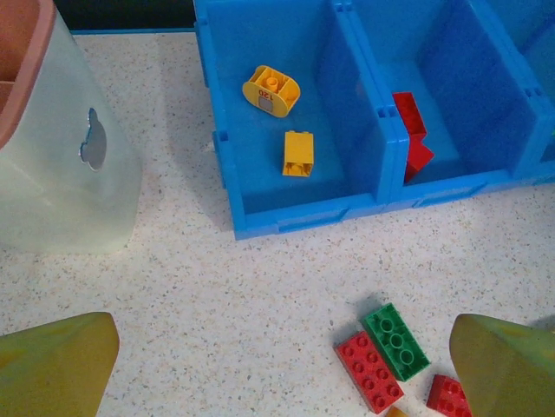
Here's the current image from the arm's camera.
The straight-line distance between the gripper tips and the green brick is 0.271 metres.
